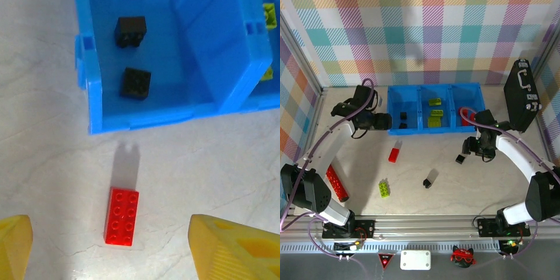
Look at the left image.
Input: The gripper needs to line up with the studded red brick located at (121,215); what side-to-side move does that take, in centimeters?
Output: Right: 1.6 centimeters
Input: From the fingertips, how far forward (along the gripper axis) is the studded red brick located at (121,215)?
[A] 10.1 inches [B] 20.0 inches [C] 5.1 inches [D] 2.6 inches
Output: C
